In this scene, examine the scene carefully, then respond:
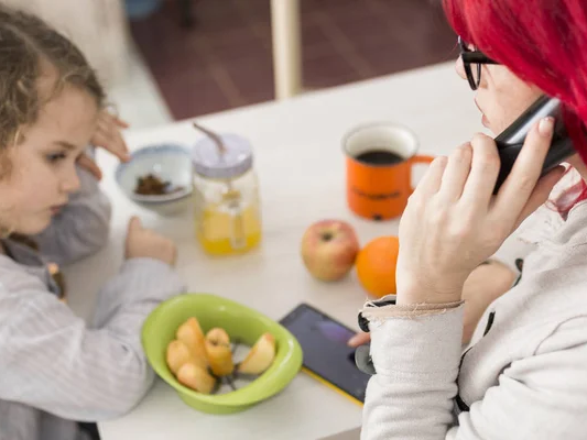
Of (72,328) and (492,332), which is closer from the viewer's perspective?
(492,332)

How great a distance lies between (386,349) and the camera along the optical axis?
0.82 metres

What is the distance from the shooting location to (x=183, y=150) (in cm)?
133

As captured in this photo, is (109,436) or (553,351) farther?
(109,436)

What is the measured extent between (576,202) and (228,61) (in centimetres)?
236

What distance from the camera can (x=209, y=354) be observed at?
1.00 meters

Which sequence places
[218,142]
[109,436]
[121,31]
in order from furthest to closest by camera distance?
[121,31] → [218,142] → [109,436]

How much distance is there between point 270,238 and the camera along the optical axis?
1220 millimetres

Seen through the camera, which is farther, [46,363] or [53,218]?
[53,218]

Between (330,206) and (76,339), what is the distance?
47 centimetres

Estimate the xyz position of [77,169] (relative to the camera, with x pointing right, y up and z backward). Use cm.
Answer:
(-34, 8, -125)

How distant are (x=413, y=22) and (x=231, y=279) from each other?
232 centimetres

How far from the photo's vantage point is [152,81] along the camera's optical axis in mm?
2938

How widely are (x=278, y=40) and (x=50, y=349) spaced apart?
3.52ft

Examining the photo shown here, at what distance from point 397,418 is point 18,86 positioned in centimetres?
64

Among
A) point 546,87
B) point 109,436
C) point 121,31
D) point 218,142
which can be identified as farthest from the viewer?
point 121,31

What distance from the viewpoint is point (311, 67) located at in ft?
9.82

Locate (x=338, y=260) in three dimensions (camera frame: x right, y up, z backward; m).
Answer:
(0.06, -0.06, -1.10)

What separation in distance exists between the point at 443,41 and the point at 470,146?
7.90 ft

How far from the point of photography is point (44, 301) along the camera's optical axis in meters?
0.99

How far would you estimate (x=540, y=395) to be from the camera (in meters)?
0.70

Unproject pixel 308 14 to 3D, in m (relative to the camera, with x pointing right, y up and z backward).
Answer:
(0.06, 0.86, -3.29)

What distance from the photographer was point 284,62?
1.83 metres
